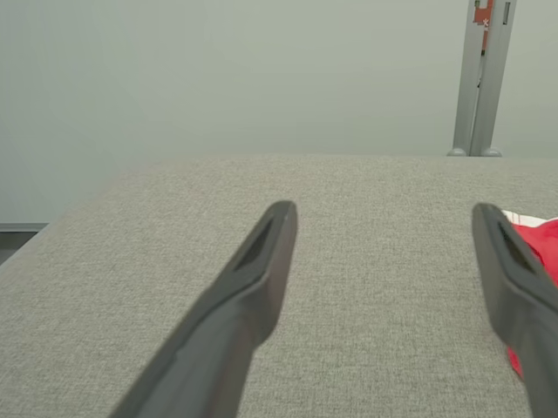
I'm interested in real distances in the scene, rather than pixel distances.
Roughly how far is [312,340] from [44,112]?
2.585ft

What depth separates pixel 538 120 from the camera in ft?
2.275

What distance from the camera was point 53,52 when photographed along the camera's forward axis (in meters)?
0.794

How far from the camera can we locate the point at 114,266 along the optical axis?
34.4 centimetres

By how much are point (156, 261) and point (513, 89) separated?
2.124 feet

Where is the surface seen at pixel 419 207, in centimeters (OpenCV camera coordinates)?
(12.0, -0.1, 35.1)

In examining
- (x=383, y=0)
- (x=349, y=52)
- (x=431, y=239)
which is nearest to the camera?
(x=431, y=239)

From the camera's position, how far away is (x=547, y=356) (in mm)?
62

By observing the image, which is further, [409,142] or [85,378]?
[409,142]

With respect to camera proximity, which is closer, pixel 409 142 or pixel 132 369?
pixel 132 369

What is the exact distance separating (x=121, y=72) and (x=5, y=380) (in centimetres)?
63.1

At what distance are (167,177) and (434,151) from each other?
503 millimetres

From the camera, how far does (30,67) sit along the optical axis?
0.815 meters

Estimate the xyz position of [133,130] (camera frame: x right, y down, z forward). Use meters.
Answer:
(-0.261, -0.147, 0.846)

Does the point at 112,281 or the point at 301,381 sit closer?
the point at 301,381

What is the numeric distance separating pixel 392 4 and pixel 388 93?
0.145 m

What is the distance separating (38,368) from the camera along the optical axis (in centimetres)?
27.2

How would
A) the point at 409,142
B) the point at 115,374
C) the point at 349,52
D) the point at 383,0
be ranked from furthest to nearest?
the point at 409,142 → the point at 349,52 → the point at 383,0 → the point at 115,374

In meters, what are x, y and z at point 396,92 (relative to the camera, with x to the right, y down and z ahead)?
(0.204, -0.206, 0.720)

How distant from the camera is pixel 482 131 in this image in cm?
72.7

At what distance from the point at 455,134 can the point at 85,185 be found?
2.382 feet

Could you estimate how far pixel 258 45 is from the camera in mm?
725

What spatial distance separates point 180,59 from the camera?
761 mm
